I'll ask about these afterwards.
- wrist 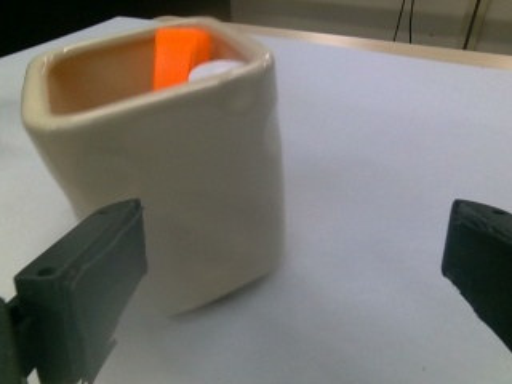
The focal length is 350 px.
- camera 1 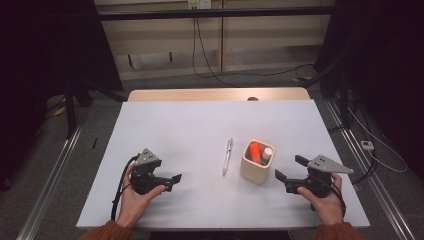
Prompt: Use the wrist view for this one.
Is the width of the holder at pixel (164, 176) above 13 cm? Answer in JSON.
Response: {"value": false}

